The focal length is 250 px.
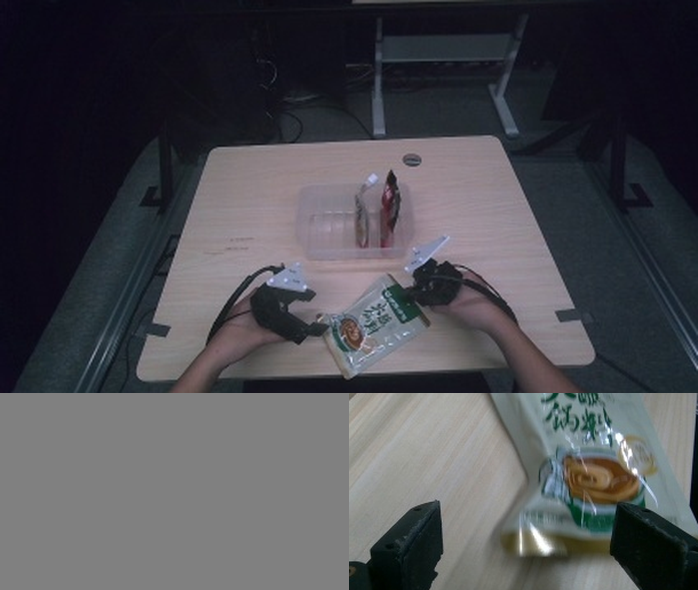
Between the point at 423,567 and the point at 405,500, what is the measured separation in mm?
66

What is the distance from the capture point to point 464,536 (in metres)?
0.129

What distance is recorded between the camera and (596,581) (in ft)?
0.440

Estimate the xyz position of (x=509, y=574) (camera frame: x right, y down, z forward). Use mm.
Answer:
(-7, 43, 126)

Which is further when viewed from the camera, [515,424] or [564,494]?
[515,424]

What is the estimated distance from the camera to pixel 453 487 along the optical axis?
5.51 inches

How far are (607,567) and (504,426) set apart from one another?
107 mm

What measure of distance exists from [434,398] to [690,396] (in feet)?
0.682

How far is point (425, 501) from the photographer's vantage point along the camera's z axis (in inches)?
5.23

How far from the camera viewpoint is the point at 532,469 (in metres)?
0.152

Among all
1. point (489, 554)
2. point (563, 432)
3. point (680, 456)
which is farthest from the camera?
point (680, 456)

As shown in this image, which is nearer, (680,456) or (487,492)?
(487,492)

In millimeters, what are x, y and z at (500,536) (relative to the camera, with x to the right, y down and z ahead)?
(-13, 25, 134)

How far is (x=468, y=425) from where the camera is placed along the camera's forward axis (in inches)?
6.32

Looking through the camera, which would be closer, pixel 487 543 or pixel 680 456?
pixel 487 543

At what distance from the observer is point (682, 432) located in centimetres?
19.9

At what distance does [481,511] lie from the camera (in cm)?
13.7

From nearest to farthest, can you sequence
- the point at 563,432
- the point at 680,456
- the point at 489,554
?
the point at 489,554 → the point at 563,432 → the point at 680,456

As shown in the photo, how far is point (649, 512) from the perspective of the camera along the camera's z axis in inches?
3.34

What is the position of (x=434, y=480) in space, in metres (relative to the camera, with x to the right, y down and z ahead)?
(-0.051, -0.006, 0.139)

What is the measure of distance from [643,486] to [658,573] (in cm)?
9.8
